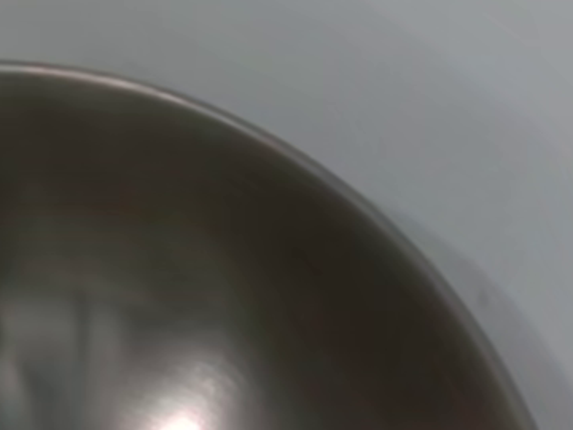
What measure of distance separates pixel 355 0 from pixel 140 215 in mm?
97

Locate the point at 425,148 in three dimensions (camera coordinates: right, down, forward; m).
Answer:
(0.040, -0.019, 0.278)

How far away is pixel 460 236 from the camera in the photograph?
268 mm

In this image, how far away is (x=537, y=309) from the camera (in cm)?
26.0

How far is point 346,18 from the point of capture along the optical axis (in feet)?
0.97

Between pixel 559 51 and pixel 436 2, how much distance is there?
39 millimetres

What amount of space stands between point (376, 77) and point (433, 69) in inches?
0.67

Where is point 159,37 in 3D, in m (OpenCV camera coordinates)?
(-0.038, -0.054, 0.292)

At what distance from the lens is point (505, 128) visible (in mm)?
281

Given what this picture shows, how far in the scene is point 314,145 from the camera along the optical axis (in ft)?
0.91

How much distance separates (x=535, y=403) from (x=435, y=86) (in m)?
0.10

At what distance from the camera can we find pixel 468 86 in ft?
0.94

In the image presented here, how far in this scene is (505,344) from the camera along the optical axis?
0.26 metres

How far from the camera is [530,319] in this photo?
0.851 ft

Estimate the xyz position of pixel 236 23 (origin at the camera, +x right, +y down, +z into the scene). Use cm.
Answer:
(-1.5, -5.8, 29.4)

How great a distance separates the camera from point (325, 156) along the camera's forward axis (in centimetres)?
27.7

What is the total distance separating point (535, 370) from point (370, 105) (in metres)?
0.09

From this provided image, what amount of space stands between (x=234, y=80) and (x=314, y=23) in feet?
0.10
